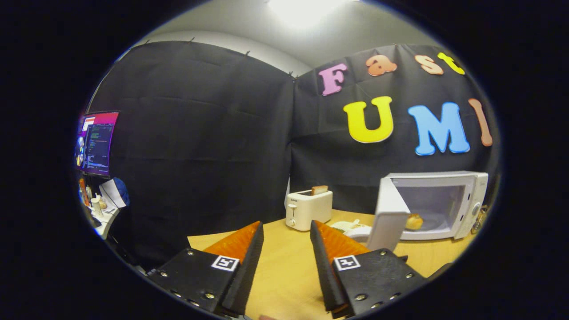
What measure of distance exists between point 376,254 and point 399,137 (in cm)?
73.3

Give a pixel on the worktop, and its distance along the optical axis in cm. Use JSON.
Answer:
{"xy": [284, 266], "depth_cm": 28.5}

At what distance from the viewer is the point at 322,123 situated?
2.925 ft

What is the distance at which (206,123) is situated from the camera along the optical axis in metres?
0.68

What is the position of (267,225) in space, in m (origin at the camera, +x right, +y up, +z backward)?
(-0.092, -0.309, -0.606)

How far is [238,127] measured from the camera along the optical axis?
31.98 inches

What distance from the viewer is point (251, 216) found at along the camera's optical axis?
0.85m

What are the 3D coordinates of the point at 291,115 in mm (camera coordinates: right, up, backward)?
(29, 446, -1061)

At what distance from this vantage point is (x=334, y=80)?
84.5cm

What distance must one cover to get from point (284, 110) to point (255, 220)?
3.041 feet

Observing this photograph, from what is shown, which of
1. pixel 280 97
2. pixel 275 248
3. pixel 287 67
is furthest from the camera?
pixel 287 67

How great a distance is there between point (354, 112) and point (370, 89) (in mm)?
215

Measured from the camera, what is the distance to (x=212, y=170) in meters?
0.71

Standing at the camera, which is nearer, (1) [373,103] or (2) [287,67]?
(1) [373,103]

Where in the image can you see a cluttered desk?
(102, 218)

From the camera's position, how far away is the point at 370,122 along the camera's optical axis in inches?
26.43

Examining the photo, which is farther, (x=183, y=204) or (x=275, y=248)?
(x=183, y=204)

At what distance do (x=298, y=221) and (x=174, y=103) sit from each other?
2.967ft

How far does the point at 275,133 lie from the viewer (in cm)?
98.0
